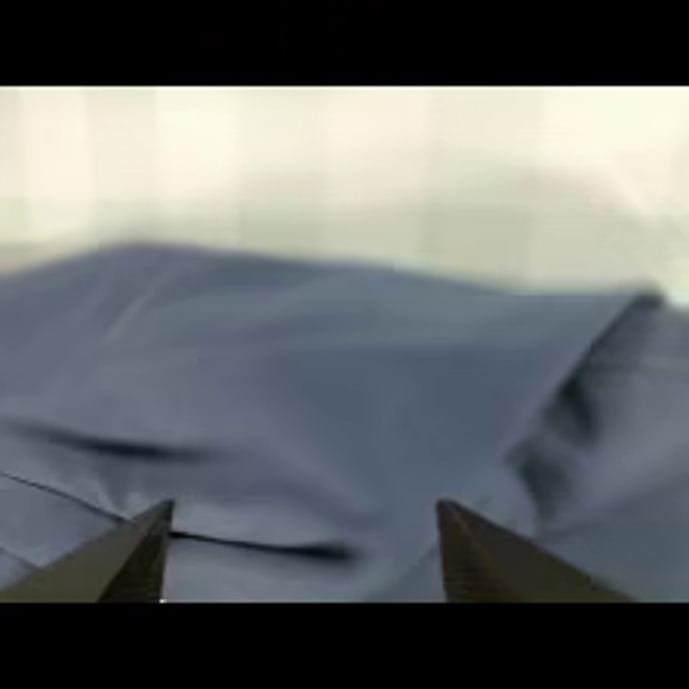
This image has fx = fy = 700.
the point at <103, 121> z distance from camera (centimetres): 31
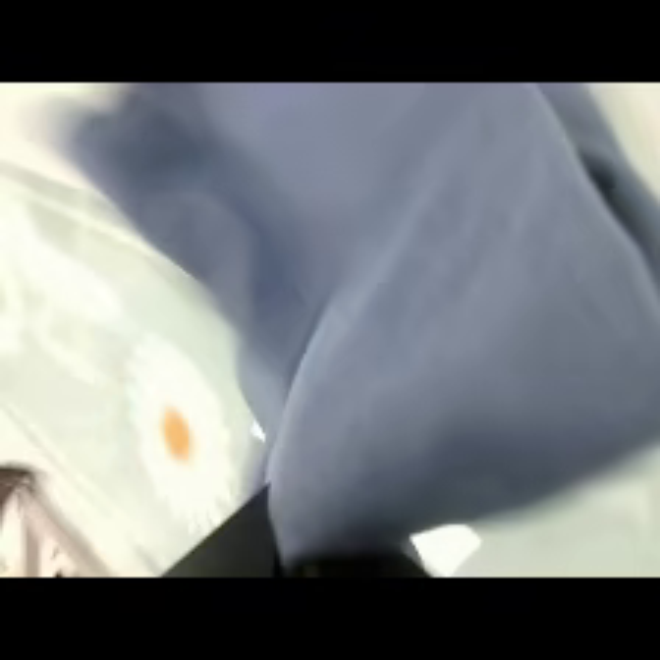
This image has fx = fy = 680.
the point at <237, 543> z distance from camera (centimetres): 15
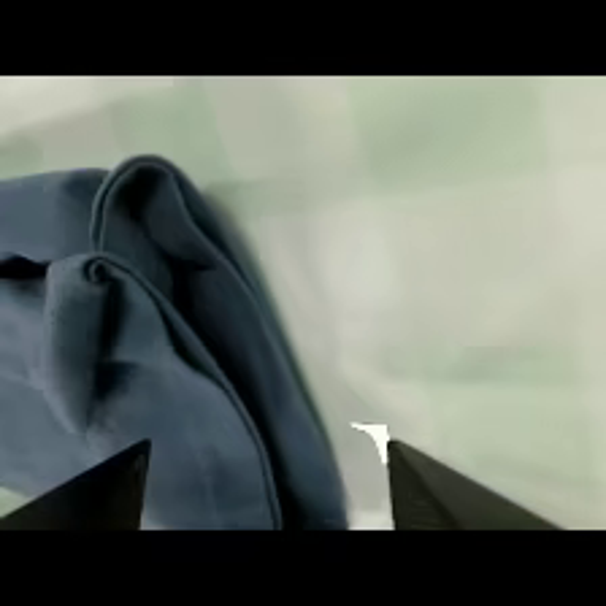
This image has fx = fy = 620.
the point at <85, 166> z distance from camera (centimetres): 21
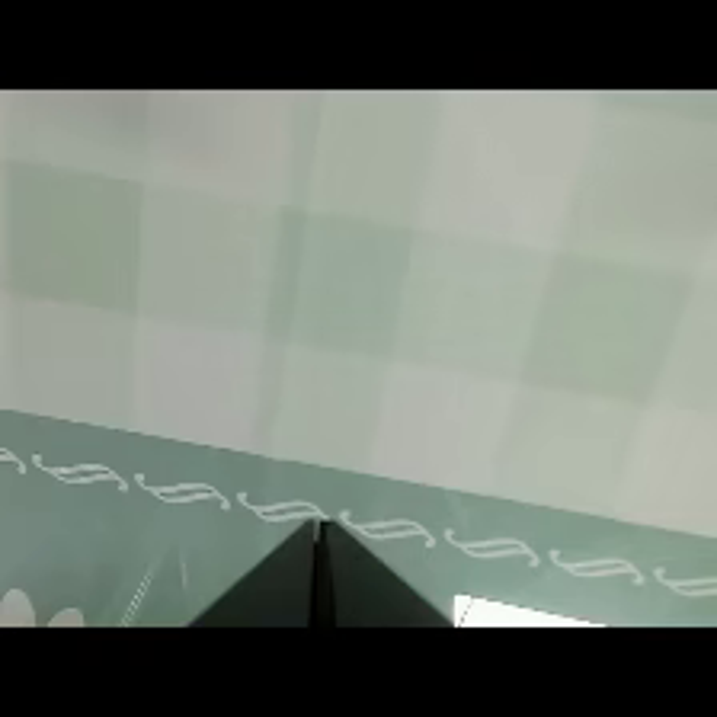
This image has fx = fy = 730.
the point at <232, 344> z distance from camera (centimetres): 24
